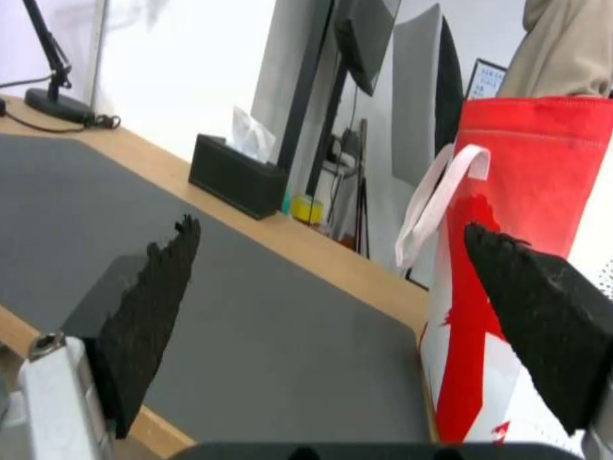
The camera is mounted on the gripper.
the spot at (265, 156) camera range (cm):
80.2
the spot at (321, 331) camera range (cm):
47.0
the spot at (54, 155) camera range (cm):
61.7
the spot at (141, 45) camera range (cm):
98.8
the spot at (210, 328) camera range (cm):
39.0
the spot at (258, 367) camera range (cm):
36.7
